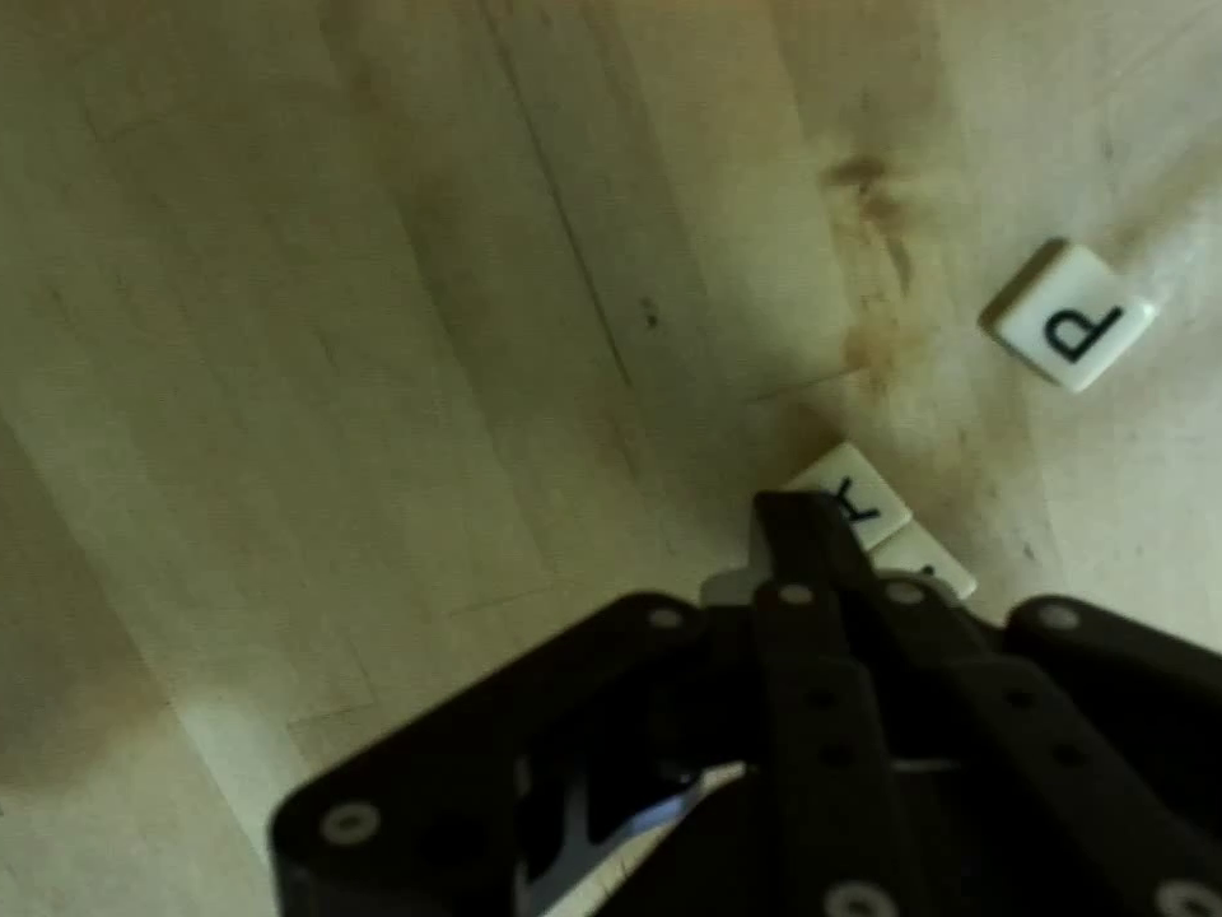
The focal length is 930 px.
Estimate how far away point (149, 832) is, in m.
0.22
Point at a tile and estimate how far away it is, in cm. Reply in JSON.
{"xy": [1069, 320], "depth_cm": 15.4}
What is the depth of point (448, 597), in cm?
18.9
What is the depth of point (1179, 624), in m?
0.17
